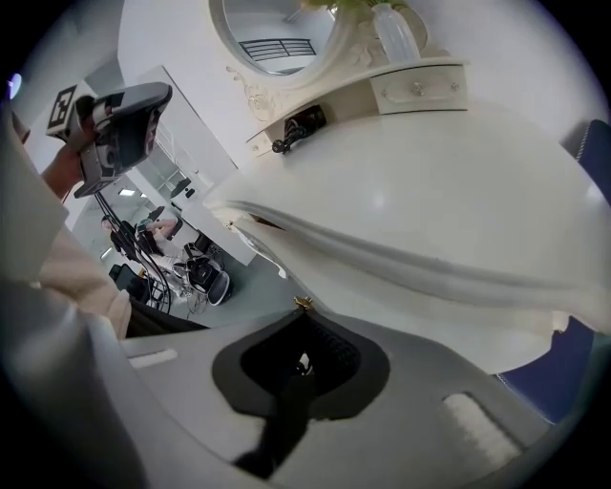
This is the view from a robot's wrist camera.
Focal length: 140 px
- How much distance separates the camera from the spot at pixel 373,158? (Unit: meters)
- It's roughly 0.121 m from the lens.
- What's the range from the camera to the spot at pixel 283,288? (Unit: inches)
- Estimated at 40.4 in.
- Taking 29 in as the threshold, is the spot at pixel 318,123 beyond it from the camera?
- nope
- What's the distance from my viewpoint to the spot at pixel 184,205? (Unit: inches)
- Approximately 70.9 in.
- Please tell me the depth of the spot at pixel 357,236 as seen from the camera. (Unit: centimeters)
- 7.3 cm.
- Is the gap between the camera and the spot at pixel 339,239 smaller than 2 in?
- nope
